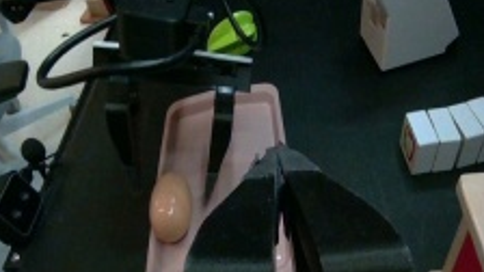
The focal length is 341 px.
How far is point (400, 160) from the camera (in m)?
0.37
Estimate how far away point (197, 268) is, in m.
0.07
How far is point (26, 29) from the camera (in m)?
2.13
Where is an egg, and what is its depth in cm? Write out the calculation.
Pixel: (173, 206)
Opposite edges: (150, 208), (191, 208)
Apparent span = 191 - 150 = 41 px
True span: about 3.8 cm
Distance from the camera = focal length * true span / apparent span = 341 * 3.8 / 41 = 31.6 cm
